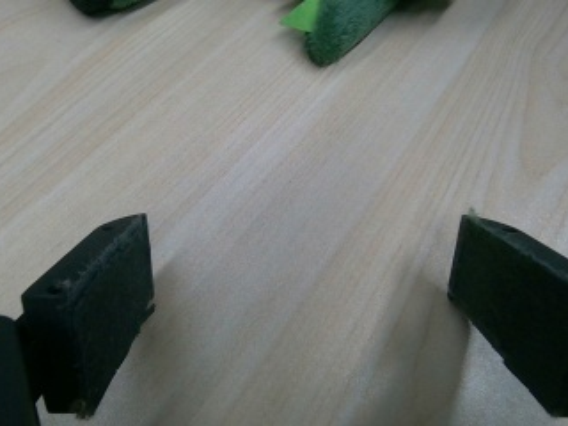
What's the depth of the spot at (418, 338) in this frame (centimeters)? 10.0 cm
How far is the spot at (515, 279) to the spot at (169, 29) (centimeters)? 14.7 cm
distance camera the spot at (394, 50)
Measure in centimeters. 15.0 cm
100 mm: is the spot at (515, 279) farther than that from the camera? no
